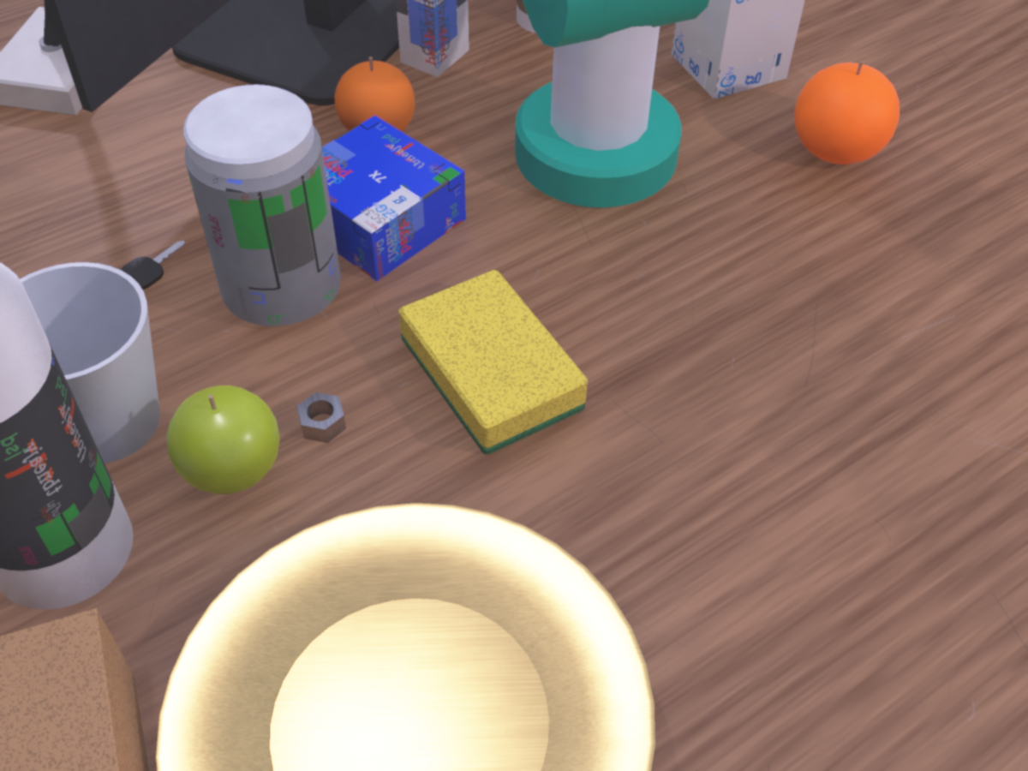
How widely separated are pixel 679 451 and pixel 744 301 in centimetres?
13.7

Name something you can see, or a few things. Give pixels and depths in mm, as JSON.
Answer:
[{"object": "nut", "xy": [321, 408], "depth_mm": 680}, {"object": "sponge", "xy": [493, 361], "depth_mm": 676}]

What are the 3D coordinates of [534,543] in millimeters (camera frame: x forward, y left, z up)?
(606, -11, -85)

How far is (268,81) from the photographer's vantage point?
88.7 centimetres

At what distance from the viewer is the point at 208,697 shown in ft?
1.81

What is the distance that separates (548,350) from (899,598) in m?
0.24

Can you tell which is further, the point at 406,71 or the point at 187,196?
the point at 406,71

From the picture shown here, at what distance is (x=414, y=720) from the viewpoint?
0.56m

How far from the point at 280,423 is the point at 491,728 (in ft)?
0.76

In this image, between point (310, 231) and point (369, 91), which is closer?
point (310, 231)

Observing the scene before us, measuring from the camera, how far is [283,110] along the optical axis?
2.148ft

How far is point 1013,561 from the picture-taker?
2.047ft

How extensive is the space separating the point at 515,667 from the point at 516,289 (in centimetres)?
27.6

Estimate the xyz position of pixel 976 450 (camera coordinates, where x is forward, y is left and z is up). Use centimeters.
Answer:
(67.3, -27.7, -3.9)

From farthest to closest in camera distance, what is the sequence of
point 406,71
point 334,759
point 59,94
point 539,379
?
point 406,71 → point 59,94 → point 539,379 → point 334,759

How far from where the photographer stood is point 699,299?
0.75m

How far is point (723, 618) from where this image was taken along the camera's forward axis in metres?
0.60

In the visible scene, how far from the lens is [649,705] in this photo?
0.55 m
